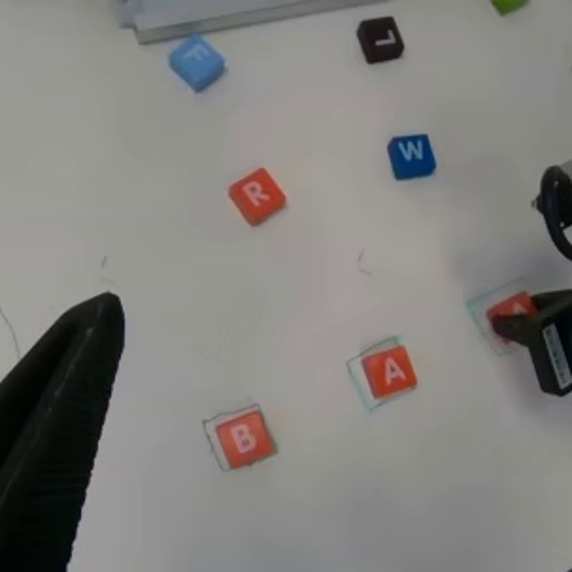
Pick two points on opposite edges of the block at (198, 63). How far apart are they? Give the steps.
True size ~ 3.5 cm
Edge pixels: (181, 46), (215, 80)
Size in pixels = sqrt((215 - 181)**2 + (80 - 46)**2) = 48 px
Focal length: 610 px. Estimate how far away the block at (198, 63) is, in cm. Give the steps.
Depth = focal length * true size / size in pixels = 610 * 3.5 / 48 = 44.5 cm
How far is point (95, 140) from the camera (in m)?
0.44
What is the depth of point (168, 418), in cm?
40.7
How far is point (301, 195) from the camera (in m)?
0.46
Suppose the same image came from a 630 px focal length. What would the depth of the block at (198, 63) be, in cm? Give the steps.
Depth = focal length * true size / size in pixels = 630 * 3.5 / 48 = 45.9 cm
